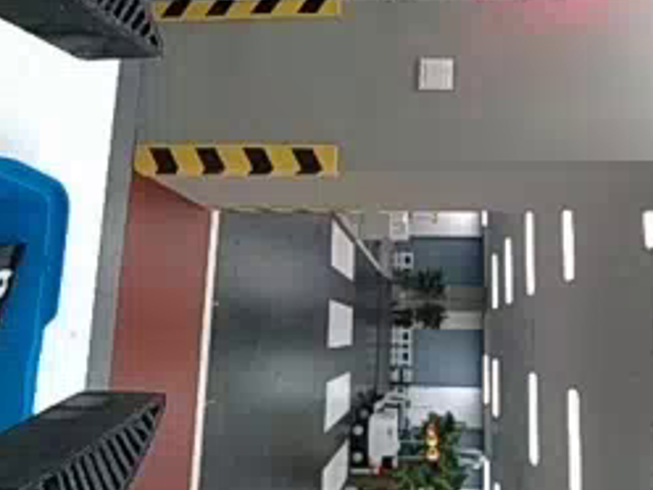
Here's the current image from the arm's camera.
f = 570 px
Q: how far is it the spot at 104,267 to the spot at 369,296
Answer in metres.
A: About 8.301 metres.
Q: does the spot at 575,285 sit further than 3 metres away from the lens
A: Yes
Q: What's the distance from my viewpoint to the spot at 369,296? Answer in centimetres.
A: It's roughly 1024.9 centimetres from the lens.
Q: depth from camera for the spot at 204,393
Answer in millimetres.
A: Roughly 3172 millimetres.
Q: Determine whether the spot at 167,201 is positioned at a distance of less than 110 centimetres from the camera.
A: No
